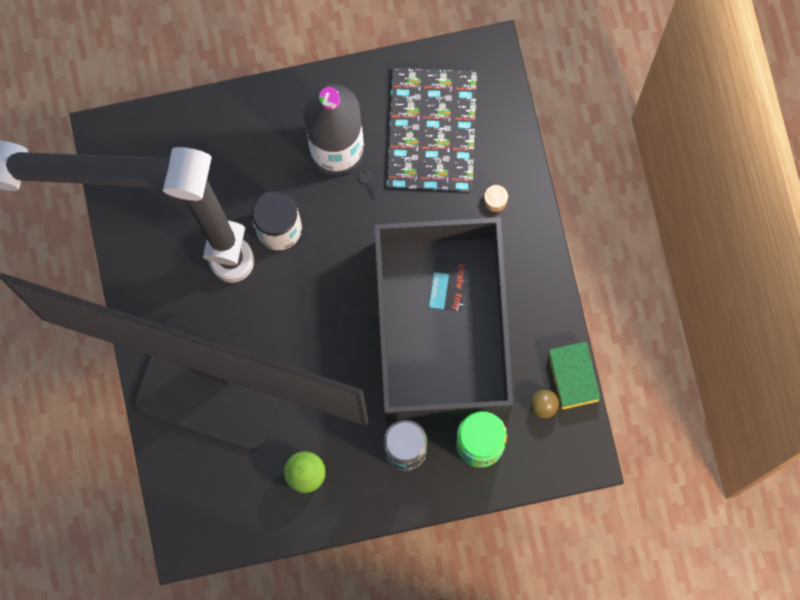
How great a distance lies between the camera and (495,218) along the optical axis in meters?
3.19

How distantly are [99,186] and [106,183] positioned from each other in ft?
1.75

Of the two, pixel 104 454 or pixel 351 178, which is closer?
pixel 351 178

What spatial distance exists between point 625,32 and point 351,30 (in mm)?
580

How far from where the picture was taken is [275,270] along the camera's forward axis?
10.814 feet

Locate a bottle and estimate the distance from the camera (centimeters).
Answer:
(334, 130), 308.3 centimeters

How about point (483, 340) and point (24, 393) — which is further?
point (24, 393)

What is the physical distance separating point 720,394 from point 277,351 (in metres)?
1.02

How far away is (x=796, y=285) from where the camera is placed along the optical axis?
304.7 centimetres

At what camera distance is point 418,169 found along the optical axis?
331.5cm

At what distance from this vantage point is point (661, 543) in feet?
13.29

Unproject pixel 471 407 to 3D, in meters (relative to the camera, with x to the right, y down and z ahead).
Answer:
(0.111, 0.167, 3.130)

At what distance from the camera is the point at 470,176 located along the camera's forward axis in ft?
10.87

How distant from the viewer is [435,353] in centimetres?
326.5

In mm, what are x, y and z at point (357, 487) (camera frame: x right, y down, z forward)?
(-68, 301, 3227)

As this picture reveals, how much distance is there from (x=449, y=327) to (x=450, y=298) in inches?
1.89

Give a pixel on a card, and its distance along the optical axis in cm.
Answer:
[449, 283], 328.6 cm

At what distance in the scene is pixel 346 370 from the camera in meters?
3.26
